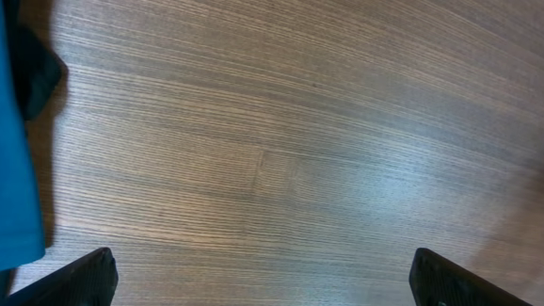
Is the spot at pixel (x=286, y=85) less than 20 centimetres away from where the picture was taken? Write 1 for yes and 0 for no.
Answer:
0
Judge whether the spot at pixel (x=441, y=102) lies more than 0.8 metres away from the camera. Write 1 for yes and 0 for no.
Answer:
0
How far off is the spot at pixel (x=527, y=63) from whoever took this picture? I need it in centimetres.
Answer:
36.7 centimetres
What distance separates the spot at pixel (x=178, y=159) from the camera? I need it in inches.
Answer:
10.3 inches
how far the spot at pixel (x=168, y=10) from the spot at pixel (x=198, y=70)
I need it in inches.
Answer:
2.0 inches
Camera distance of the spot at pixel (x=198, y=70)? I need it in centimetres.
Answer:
25.7 centimetres
